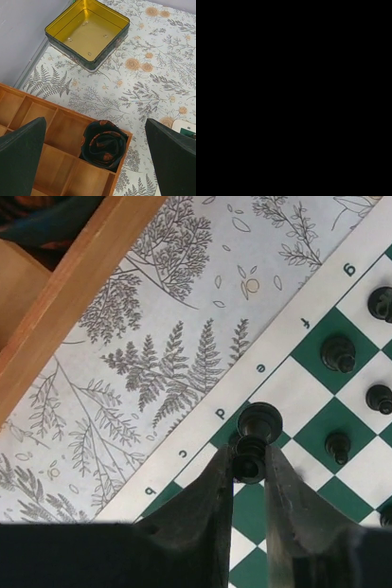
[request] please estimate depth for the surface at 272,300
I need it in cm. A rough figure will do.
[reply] ~23 centimetres.
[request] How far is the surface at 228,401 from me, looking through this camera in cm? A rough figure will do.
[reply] ~25 centimetres.
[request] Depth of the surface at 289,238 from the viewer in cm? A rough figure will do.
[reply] ~22 centimetres.
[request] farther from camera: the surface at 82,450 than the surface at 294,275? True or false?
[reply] True.
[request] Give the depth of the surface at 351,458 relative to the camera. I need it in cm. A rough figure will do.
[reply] ~24 centimetres.
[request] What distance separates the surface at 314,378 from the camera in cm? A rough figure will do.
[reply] ~23 centimetres.
